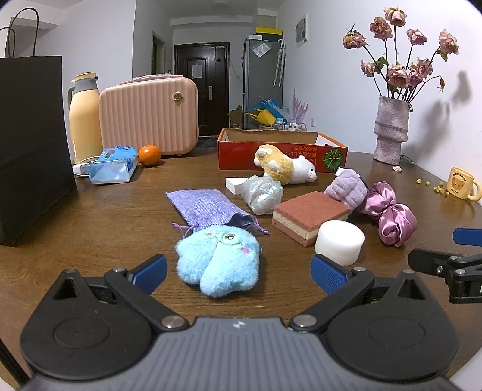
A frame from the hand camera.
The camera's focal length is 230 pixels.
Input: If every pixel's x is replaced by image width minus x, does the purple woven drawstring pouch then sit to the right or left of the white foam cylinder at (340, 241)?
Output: Right
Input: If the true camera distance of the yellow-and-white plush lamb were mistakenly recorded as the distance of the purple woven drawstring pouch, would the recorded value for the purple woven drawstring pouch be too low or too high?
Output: Too high
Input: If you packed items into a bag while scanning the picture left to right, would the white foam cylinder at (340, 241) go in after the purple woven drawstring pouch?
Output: Yes
